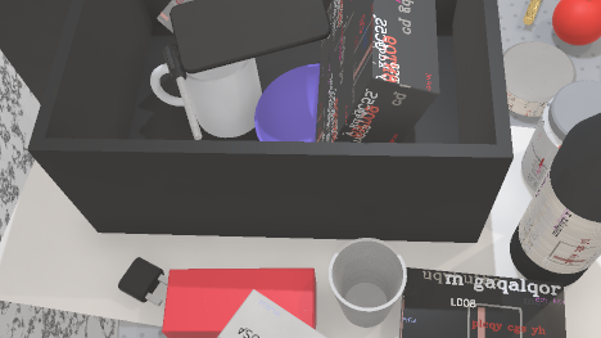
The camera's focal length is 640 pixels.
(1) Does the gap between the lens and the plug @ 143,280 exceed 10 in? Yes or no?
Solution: Yes
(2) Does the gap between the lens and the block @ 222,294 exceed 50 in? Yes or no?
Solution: No
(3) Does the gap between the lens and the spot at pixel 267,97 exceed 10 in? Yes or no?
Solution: Yes
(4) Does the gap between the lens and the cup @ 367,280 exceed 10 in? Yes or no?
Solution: Yes
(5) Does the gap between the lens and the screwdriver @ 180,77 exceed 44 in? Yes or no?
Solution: No
